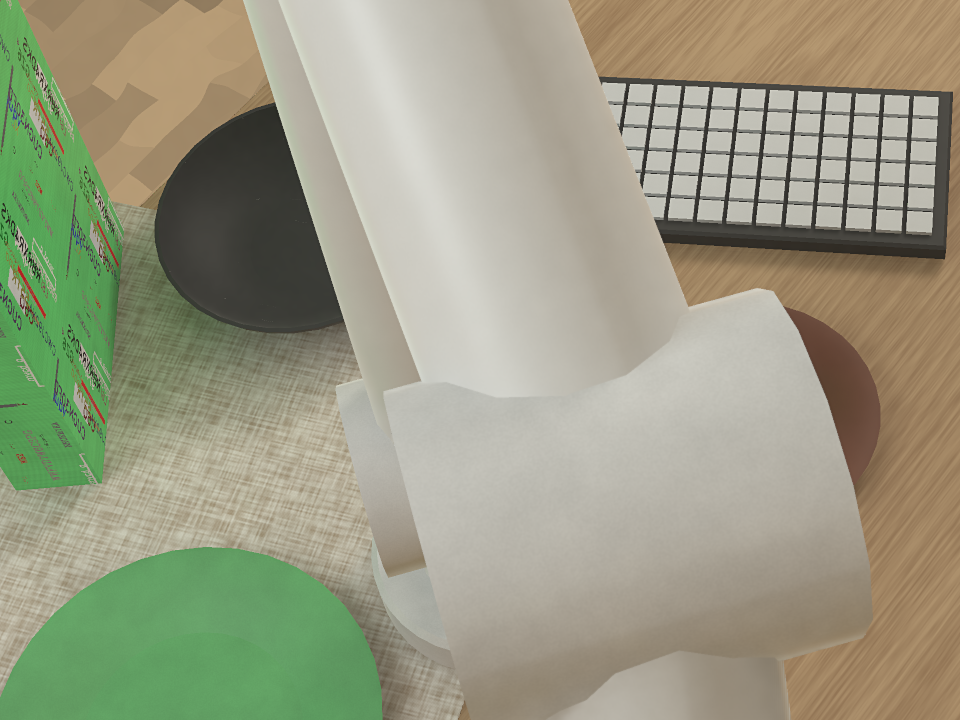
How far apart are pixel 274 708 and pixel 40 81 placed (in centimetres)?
40.1

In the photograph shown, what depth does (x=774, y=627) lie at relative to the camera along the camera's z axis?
540 millimetres

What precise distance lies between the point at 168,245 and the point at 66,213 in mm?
93

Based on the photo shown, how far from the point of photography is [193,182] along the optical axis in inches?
51.82

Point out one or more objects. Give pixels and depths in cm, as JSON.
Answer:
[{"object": "keyboard", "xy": [790, 164], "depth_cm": 128.5}]

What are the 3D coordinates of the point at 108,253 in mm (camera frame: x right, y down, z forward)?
(-246, -71, 1296)

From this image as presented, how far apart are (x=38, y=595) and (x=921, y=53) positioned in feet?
2.261

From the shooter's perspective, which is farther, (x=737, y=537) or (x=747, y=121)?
(x=747, y=121)

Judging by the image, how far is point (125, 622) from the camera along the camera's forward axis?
116.7cm

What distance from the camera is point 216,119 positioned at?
2199mm

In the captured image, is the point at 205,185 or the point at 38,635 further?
the point at 205,185

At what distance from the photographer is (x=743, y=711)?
0.547m

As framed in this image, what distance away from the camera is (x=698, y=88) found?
1.325m

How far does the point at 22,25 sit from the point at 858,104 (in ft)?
1.783

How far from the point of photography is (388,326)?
91.1 cm

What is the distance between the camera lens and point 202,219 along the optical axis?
1.315 meters

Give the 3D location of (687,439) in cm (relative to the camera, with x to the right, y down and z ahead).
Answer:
(5.6, 2.1, 52.5)

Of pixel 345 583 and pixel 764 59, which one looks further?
pixel 764 59
